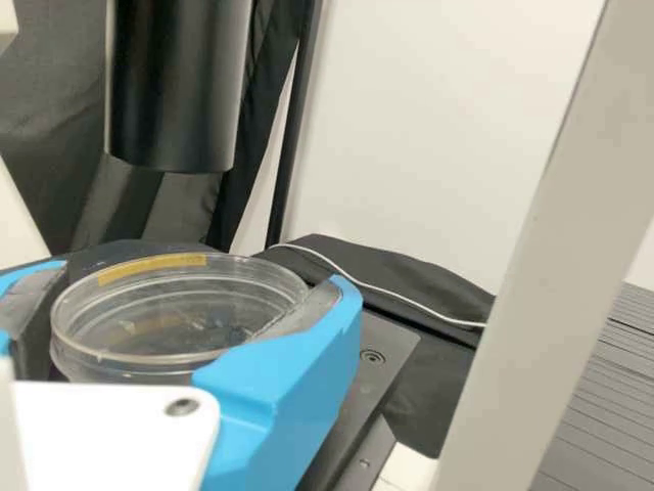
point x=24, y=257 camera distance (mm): 232
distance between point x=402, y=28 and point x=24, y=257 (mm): 890
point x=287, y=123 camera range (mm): 1086
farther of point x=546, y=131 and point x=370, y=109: point x=370, y=109
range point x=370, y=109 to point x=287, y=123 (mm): 204
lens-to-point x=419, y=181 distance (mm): 989
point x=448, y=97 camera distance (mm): 927
